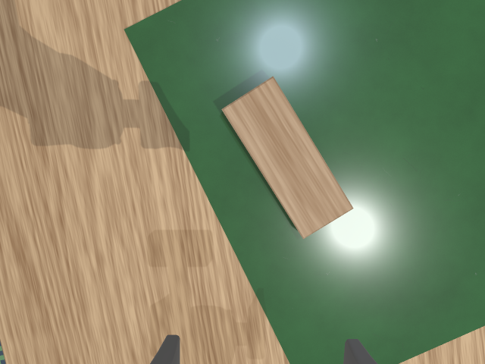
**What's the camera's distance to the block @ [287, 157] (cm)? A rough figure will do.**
about 37 cm

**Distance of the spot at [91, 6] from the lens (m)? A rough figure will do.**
about 0.38 m

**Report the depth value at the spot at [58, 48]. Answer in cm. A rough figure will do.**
about 38 cm

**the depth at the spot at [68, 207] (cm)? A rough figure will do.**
about 40 cm

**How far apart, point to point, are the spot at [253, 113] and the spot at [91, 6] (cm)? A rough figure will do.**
about 17 cm

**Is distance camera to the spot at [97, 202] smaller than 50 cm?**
yes

